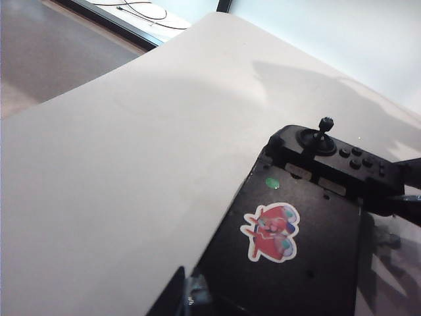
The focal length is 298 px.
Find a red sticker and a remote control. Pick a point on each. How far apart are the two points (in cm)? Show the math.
Red sticker: at (271, 231), depth ≈ 17.8 cm
Remote control: at (289, 264), depth ≈ 16.5 cm
Difference across the image ≈ 1.6 cm
Depth difference = 17.8 − 16.5 = 1.3 cm
Straight-line distance = √(difference across the image² + depth difference²) = √(1.6² + 1.3²) = 2.1 cm
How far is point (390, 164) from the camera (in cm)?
24.0
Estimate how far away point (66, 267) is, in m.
0.16
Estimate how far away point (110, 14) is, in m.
1.72
